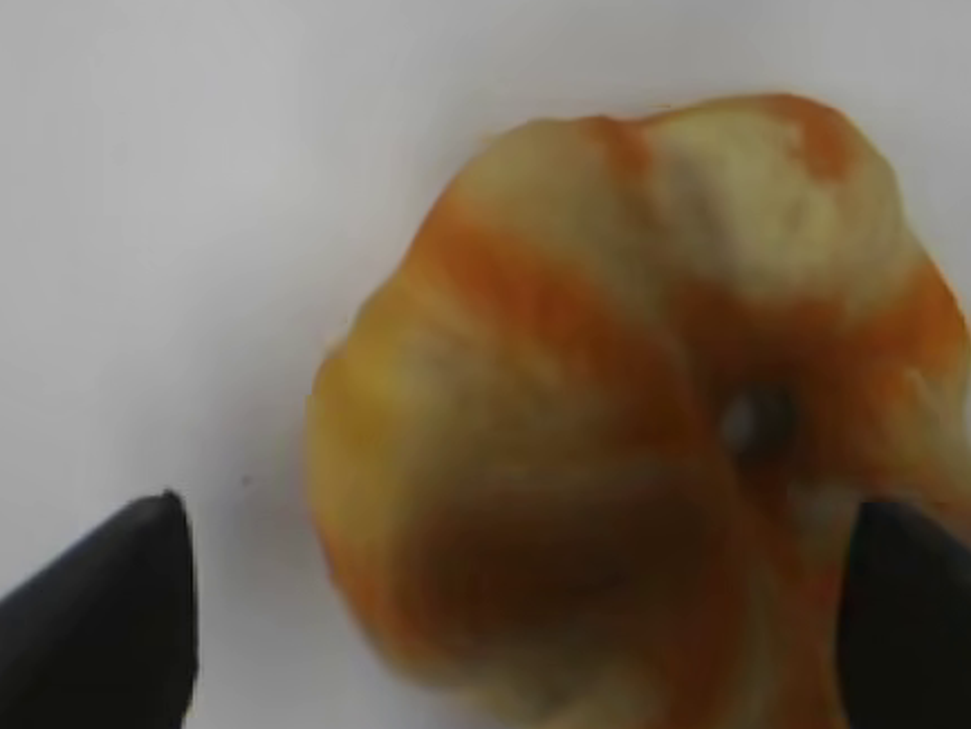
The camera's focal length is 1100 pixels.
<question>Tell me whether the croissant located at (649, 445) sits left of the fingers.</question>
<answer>no</answer>
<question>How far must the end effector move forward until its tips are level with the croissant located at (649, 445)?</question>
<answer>approximately 0.8 inches</answer>
